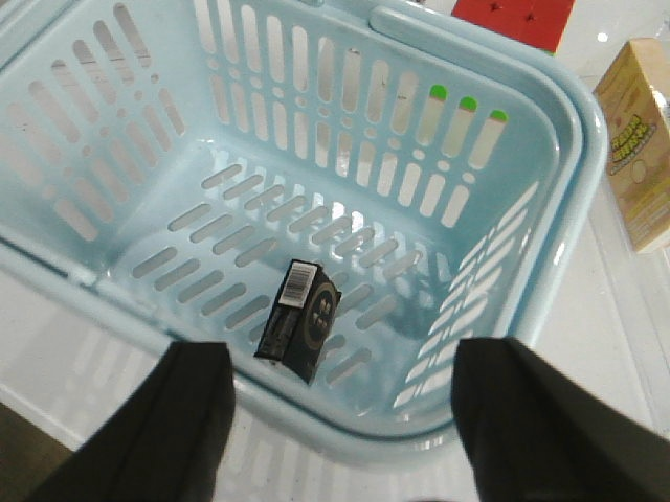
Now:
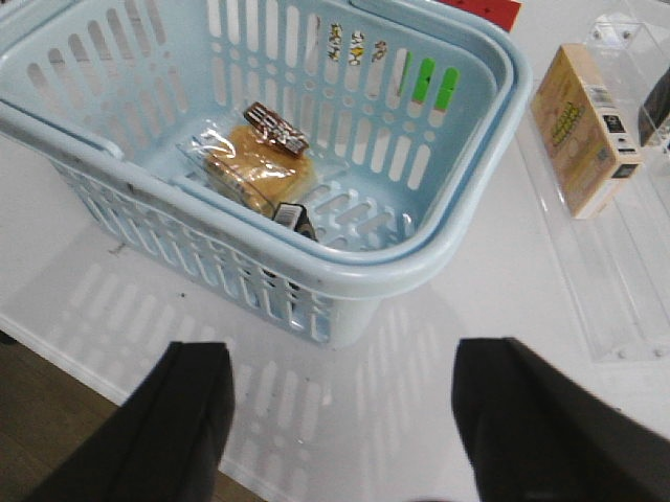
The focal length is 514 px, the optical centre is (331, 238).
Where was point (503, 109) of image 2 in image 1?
[570, 191]
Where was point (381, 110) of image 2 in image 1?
[410, 145]
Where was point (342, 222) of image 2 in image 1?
[367, 265]
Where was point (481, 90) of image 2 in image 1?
[538, 141]
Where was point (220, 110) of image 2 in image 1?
[223, 129]
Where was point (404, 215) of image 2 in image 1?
[438, 255]
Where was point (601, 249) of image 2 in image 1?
[667, 290]
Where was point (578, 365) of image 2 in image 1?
hidden
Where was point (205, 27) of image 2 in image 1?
[197, 43]
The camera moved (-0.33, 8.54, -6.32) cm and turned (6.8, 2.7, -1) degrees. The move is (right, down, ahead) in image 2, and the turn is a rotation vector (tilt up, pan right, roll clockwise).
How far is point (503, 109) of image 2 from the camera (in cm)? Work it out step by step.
Same point in image 1: (570, 191)
Lens distortion: small
Without the rotation = (570, 191) rotated by (-6.8, -2.7, 1) degrees = (541, 256)
Shift in y = 256 - 109 = 147 px
Pixels from centre = 256 - 238 = 18 px
Depth = (focal length * move down - pixels from centre * move ahead) / shift = (514 * 8.54 - 18 * (-6.32)) / 147 = (4389.56 - (-113.76)) / 147 = 4503.32 / 147 = 30.6 cm
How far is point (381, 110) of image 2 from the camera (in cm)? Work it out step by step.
Same point in image 1: (410, 145)
Lens distortion: small
Without the rotation = (410, 145) rotated by (-6.8, -2.7, 1) degrees = (385, 208)
Shift in y = 208 - 110 = 98 px
Pixels from centre = 208 - 238 = -30 px
Depth = (focal length * move down - pixels from centre * move ahead) / shift = (514 * 8.54 - (-30) * (-6.32)) / 98 = (4389.56 - 189.6) / 98 = 4199.96 / 98 = 42.9 cm
